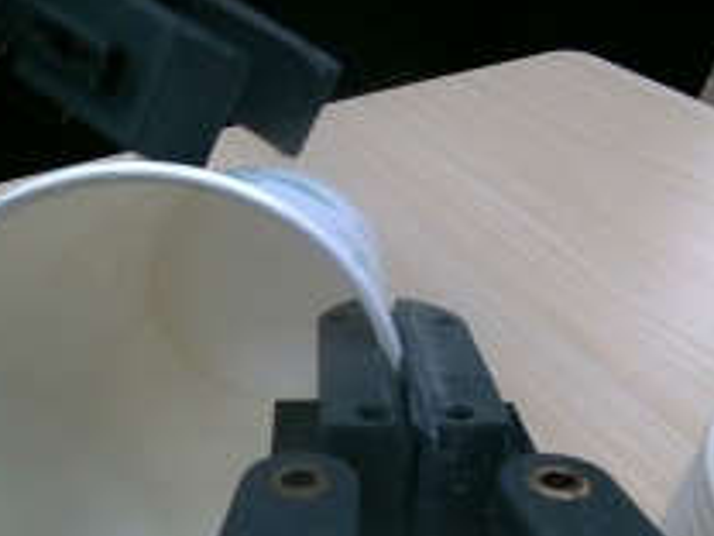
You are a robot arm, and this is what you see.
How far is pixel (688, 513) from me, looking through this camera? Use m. about 0.159 m
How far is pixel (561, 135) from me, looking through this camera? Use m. about 0.506 m
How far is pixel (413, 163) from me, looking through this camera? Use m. about 0.472 m
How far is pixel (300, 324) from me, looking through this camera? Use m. about 0.153 m
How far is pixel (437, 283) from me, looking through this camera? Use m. about 0.372 m
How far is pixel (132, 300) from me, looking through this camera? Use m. about 0.147 m
